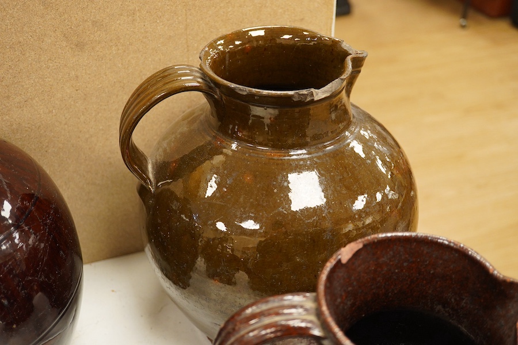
### Please work out how wide the large brown glazed jug @ (262, 171) is. No need to be exact. Spell it out.
thirty centimetres

### I'd like the distance from the camera to the vessel neck @ (284, 121). No need to be exact. Spell it out.
eighty-five centimetres

### How long is it, the jug rim @ (282, 34)? No need to be exact. Spell it out.
sixteen centimetres

### What is the real-world size of the vessel neck @ (284, 121) at its longest? No need to be exact. Spell it out.
thirteen centimetres

